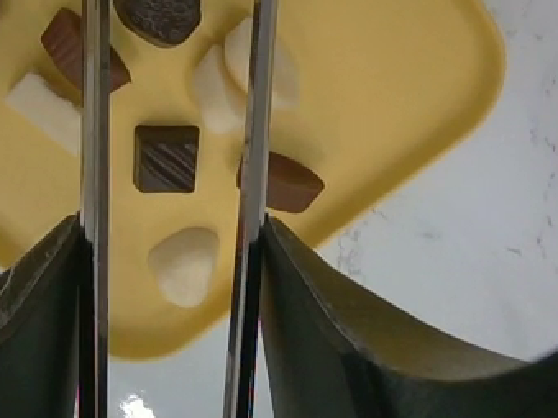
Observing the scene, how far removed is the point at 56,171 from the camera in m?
0.26

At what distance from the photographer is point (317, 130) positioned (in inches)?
10.98

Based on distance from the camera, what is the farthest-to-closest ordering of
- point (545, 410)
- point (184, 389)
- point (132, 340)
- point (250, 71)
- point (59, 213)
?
1. point (184, 389)
2. point (132, 340)
3. point (59, 213)
4. point (250, 71)
5. point (545, 410)

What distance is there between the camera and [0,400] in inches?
2.84

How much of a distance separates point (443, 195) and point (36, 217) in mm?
185

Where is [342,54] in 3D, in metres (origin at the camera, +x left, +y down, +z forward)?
(-0.026, -0.064, 0.267)

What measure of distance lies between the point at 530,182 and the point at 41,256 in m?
0.26

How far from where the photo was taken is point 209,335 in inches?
12.44

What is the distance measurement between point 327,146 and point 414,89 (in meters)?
0.04

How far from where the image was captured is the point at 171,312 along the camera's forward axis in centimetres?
30.0

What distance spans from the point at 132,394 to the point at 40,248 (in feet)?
0.73

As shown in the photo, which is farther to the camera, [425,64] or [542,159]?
[542,159]

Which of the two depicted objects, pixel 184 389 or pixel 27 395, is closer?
pixel 27 395

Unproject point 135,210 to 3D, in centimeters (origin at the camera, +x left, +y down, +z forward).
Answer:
(6.2, 0.1, 27.5)

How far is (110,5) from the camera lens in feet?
0.77

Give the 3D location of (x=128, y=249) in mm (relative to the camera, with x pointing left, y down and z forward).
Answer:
(67, 18, 283)

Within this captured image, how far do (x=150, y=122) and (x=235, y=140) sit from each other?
1.46 inches

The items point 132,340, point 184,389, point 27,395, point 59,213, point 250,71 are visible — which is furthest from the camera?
point 184,389

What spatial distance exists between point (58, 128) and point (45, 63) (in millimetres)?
29

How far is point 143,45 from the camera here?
24.5cm

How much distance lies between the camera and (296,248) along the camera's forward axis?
124mm

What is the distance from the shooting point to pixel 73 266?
0.390ft

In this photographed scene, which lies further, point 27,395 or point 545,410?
point 27,395
